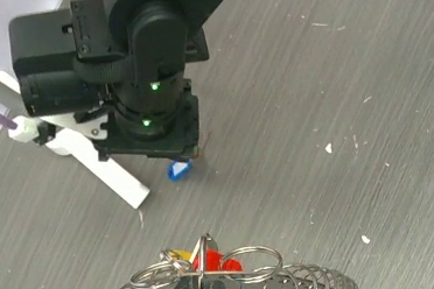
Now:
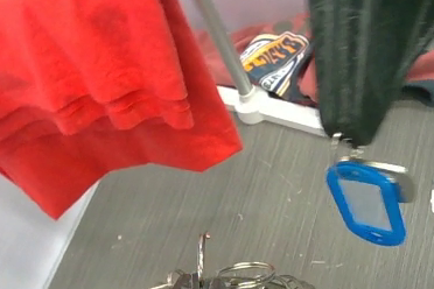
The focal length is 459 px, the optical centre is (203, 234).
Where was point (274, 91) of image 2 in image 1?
out of view
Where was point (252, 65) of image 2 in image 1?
out of view
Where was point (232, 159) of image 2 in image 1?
out of view
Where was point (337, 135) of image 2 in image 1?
moved
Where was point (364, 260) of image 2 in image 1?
[368, 23]
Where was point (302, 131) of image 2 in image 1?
out of view
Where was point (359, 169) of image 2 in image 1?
moved
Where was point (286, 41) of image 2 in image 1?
out of view
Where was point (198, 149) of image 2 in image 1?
out of view
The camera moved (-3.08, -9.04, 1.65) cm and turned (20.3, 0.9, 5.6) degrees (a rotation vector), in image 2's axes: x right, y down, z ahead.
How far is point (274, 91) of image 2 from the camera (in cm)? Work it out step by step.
In image 1: out of view, so can't triangulate
Estimated depth ≈ 68.4 cm
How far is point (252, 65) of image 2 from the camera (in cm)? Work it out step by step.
In image 1: out of view, so can't triangulate
Estimated depth ≈ 70.6 cm
